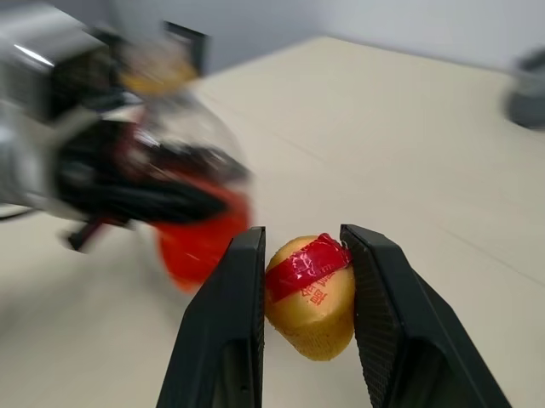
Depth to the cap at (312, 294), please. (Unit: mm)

81 millimeters

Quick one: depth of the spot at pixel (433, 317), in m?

0.063 meters

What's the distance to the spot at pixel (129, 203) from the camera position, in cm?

17.4 centimeters

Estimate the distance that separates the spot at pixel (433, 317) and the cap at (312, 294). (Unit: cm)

2.8 centimeters

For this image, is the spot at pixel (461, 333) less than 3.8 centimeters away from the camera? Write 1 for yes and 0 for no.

0

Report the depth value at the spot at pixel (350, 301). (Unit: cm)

8.2 centimeters

